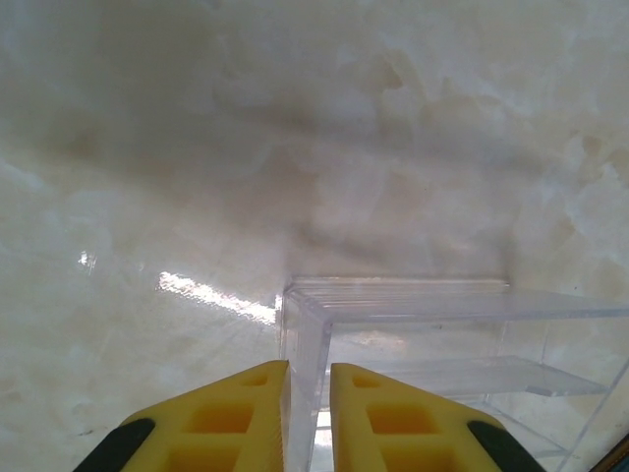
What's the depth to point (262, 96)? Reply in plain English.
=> Maybe 137 mm.
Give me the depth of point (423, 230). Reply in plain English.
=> Estimated at 163 mm.
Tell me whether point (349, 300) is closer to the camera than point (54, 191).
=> no
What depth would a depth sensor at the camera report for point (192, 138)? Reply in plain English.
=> Estimated at 137 mm.
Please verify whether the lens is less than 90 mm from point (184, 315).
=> no
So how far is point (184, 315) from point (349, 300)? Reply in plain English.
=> approx 69 mm
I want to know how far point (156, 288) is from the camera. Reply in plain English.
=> Estimated at 151 mm.
